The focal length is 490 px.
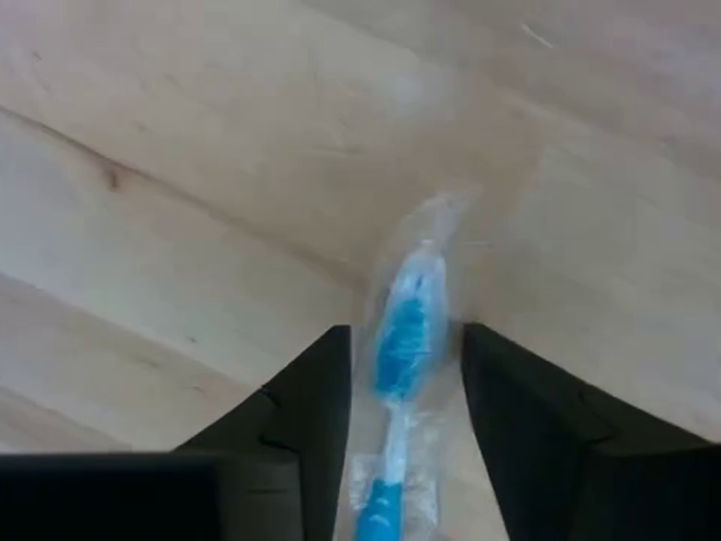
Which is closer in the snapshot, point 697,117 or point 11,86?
point 697,117

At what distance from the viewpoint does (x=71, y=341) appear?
0.136 metres

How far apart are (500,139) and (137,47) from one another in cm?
7.3

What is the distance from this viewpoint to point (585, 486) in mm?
63

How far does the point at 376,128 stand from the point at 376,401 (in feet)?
0.207

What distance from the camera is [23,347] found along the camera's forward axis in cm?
14.2

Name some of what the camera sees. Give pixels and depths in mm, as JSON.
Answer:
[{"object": "wrapped toothbrush", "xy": [401, 338], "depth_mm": 104}]

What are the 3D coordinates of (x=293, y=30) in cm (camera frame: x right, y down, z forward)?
(-1.2, -4.3, 8.8)

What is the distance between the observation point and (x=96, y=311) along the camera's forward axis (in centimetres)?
12.9

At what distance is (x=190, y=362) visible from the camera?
0.129 m

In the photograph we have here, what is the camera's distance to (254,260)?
0.363 ft

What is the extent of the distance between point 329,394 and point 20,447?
0.477ft

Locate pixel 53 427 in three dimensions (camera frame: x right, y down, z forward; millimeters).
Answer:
(-96, 49, 154)

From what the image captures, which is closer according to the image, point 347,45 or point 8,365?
point 347,45

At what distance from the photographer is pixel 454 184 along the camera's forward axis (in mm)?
93

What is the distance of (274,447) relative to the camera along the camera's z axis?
0.192 ft
